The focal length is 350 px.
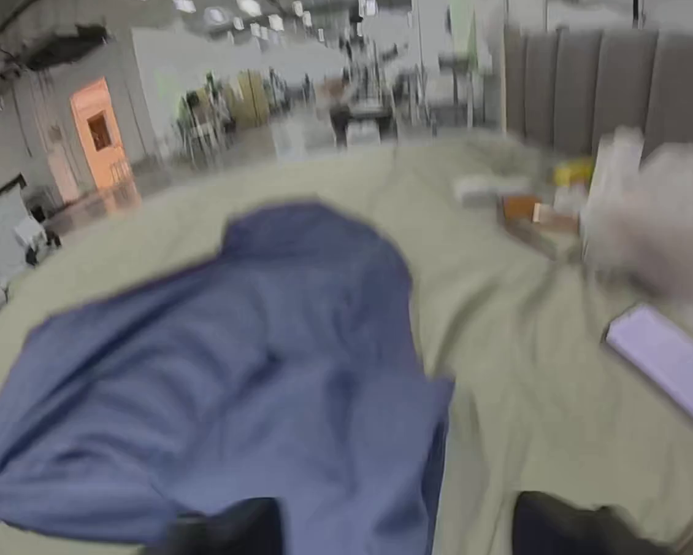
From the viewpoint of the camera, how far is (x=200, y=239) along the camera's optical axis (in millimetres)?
619

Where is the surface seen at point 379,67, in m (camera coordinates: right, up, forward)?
(0.297, 2.515, 3.737)

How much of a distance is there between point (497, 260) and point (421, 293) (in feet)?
0.361

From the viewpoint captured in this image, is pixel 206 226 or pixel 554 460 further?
pixel 206 226

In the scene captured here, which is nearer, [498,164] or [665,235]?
[665,235]

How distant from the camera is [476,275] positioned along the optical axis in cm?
36.8

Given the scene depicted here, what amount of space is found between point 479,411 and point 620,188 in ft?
0.956

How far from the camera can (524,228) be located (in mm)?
445

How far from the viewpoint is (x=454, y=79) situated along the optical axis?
4081 millimetres

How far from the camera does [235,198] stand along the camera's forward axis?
0.795m

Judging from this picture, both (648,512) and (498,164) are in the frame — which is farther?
(498,164)

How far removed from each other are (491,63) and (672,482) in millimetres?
3968

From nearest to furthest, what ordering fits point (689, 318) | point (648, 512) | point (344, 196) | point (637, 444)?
point (648, 512)
point (637, 444)
point (689, 318)
point (344, 196)

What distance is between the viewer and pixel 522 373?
9.70 inches

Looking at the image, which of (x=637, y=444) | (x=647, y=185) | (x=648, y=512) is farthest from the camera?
(x=647, y=185)

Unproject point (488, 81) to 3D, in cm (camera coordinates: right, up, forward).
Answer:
(148.6, 230.4, 341.4)

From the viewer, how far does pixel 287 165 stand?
3.203 feet

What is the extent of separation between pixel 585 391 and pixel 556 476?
81mm

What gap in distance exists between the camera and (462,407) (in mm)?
233

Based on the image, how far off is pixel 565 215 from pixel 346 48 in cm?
399.0

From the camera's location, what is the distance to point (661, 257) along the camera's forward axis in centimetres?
26.8

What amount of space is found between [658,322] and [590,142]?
0.522 metres

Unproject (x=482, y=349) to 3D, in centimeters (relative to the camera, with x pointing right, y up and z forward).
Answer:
(11.6, -5.9, 27.7)
